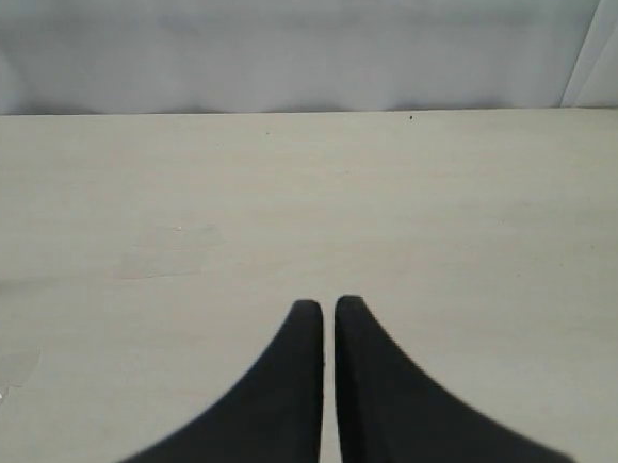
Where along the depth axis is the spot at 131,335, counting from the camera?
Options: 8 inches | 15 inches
15 inches
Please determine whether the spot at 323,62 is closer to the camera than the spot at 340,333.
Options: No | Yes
No
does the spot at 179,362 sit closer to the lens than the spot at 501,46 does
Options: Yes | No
Yes
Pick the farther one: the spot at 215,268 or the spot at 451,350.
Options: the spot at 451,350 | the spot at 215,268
the spot at 215,268
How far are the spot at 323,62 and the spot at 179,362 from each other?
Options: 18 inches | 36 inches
18 inches
